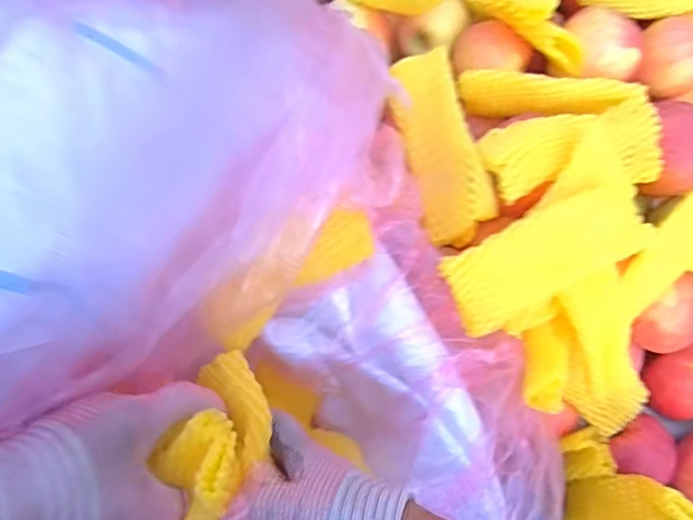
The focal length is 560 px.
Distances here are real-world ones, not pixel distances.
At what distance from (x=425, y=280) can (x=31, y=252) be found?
0.848 ft

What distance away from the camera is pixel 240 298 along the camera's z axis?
1.139ft

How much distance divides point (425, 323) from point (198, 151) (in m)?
0.212

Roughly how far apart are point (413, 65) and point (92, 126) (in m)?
0.266

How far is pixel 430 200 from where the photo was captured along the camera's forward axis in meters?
0.455

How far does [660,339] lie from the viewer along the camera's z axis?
48.3 cm

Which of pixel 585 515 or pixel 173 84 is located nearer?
pixel 173 84

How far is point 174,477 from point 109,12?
0.858 feet

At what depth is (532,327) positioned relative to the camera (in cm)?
43.6

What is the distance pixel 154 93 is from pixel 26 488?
212mm

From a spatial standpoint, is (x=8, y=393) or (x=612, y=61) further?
(x=612, y=61)

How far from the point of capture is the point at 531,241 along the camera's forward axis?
40.4 centimetres

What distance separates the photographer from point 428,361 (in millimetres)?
414

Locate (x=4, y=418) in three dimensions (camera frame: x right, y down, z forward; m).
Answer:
(-0.165, 0.077, 0.286)

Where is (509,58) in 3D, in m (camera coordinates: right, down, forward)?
(0.146, -0.179, 0.492)

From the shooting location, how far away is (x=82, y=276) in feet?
0.981

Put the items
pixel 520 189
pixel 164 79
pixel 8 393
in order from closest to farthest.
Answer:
1. pixel 8 393
2. pixel 164 79
3. pixel 520 189

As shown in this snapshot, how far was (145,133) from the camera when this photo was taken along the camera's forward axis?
315 millimetres

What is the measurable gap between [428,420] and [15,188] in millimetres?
296

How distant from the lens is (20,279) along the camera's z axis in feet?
0.931

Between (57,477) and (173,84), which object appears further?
(173,84)

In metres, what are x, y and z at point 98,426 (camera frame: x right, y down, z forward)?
(-0.131, 0.089, 0.308)

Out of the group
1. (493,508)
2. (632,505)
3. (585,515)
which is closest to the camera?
(493,508)
